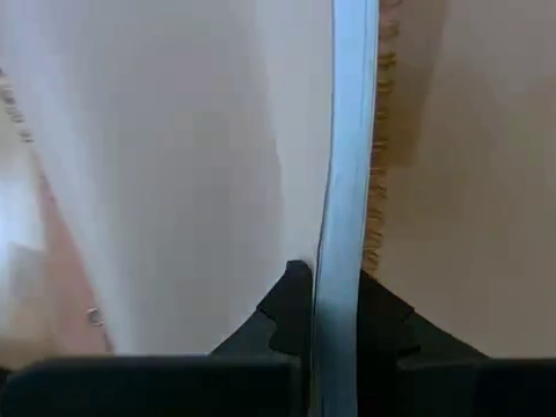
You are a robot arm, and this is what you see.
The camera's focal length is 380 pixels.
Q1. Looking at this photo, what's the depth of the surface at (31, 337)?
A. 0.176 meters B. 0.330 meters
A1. A.

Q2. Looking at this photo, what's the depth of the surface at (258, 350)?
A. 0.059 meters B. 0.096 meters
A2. A.

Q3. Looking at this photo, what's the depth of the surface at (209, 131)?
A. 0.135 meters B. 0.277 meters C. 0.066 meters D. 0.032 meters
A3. A.

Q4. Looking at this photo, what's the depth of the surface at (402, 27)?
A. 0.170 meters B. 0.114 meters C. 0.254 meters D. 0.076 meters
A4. B.

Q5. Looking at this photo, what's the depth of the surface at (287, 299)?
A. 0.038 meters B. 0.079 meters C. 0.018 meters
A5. B.

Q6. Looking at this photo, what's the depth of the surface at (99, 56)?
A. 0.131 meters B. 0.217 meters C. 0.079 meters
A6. A.

